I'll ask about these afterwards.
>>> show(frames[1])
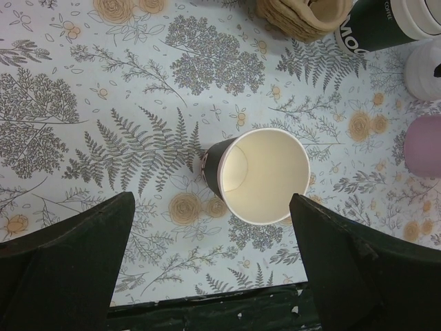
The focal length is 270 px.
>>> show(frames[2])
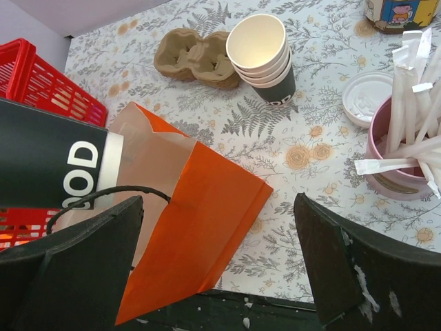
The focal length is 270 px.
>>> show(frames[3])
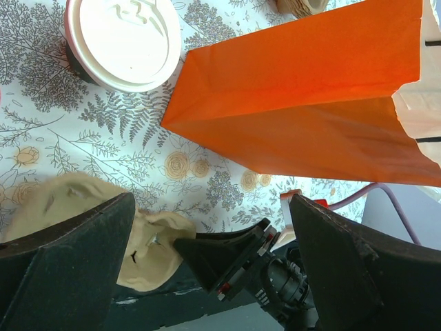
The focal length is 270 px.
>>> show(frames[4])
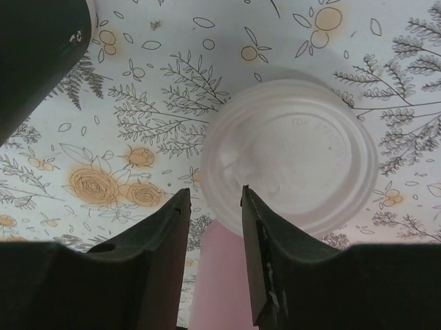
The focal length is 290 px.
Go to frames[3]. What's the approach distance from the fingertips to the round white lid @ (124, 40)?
The round white lid @ (124, 40): 12.1 centimetres.
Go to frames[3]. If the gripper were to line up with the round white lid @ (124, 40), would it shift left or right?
Left, judging by the image.
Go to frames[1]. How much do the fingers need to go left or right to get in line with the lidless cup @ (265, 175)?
5.8 centimetres to the right, approximately.
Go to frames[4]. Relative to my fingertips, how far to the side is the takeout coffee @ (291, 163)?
4.3 centimetres to the right, approximately.
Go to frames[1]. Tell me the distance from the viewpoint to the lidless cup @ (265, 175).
I'd estimate 31.2 centimetres.
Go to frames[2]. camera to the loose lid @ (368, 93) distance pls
I'd estimate 43.2 centimetres.
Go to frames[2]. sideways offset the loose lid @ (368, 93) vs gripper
It's 23.8 centimetres to the right.
